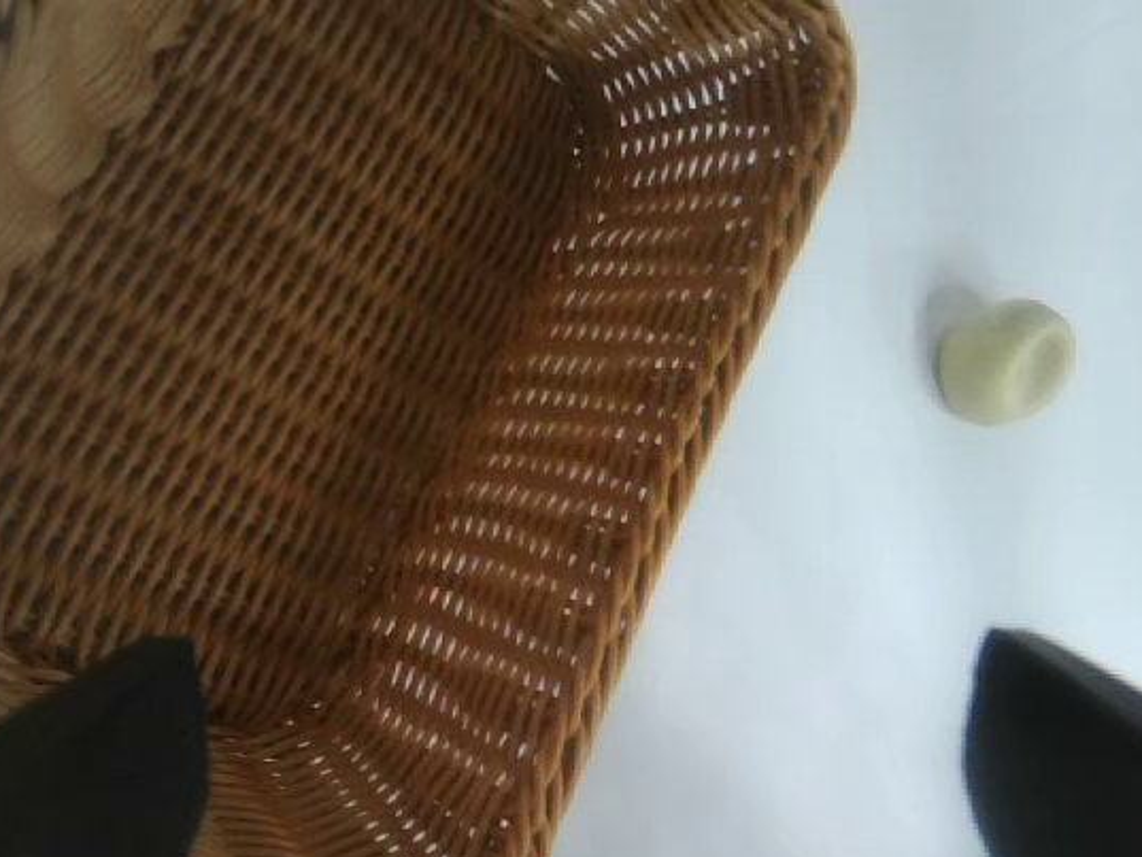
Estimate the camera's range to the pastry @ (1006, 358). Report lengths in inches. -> 18.7 in.
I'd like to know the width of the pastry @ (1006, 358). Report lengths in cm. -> 5.9 cm.
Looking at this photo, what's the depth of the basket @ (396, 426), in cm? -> 33.1 cm.
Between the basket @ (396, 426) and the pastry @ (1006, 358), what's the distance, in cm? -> 27.8 cm.
